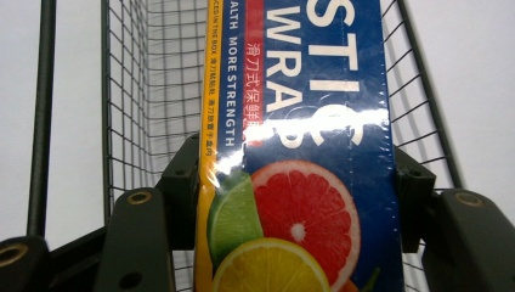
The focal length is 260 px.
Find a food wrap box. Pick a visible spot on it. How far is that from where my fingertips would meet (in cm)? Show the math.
Where the fingertips would meet: pixel (281, 150), depth ≈ 11.2 cm
Food wrap box: pixel (298, 222), depth ≈ 6.8 cm
Forward = object depth - fingertip depth = 6.8 - 11.2 = -4.4 cm
Right of the fingertips ≈ 0.1 cm
Down from the fingertips ≈ 1.8 cm
Straight-line distance = √(forward² + right² + down²) = √((-4.4)² + 0.1² + 1.8²) = 4.8 cm
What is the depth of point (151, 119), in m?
0.21
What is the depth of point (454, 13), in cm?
22.1
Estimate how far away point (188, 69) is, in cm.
21.9
